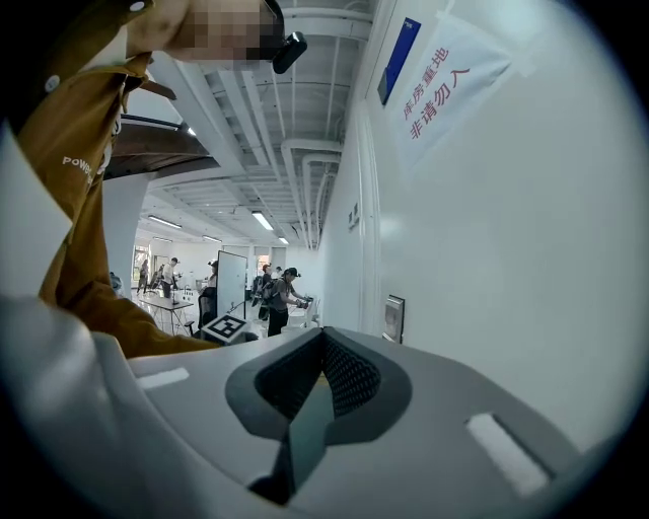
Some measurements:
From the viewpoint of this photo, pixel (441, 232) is 21 cm away.
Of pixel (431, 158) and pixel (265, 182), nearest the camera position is pixel (431, 158).
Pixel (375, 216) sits 48 cm from the camera.
